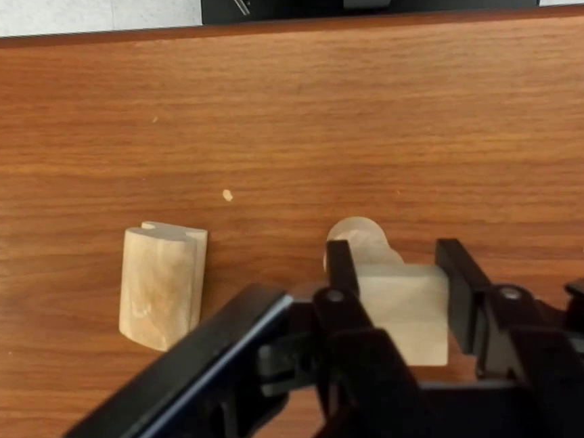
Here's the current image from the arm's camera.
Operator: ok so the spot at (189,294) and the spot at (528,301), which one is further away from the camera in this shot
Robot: The spot at (189,294).
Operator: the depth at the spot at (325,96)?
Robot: Approx. 9.0in.
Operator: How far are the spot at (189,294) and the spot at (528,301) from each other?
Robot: Approx. 6.0in.
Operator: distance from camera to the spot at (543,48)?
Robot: Approx. 8.4in.
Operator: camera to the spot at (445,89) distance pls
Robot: Approx. 8.7in.
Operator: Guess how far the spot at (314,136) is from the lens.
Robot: Approx. 9.1in.
